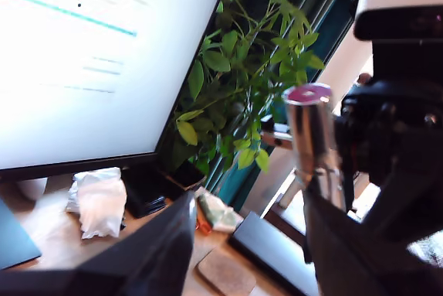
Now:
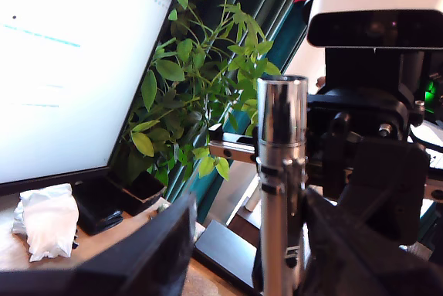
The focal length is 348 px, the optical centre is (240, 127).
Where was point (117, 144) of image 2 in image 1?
[164, 132]
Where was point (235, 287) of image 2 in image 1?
[272, 278]
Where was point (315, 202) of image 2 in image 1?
on the gripper
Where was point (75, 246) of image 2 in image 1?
[122, 227]
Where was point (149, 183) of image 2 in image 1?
[190, 172]
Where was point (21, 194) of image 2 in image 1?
[76, 175]
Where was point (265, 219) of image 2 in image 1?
moved
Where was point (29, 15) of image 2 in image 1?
[91, 3]
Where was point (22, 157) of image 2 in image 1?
[80, 139]
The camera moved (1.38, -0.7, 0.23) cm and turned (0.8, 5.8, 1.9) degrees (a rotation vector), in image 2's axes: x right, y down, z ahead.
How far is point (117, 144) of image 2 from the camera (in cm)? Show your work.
Match in image 1: (164, 132)
Lens distortion: small
Without the rotation = (164, 132) rotated by (-0.8, -5.8, -1.9) degrees = (126, 140)
Shift in x = 126 - 117 = 9 px, too small to triangulate
Depth ~ 57.7 cm
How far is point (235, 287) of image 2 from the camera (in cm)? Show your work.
Match in image 1: (272, 278)
Lens distortion: small
Without the rotation = (272, 278) rotated by (-0.8, -5.8, -1.9) degrees = (242, 282)
Shift in x = 242 - 235 = 7 px, too small to triangulate
Depth ~ 68.7 cm
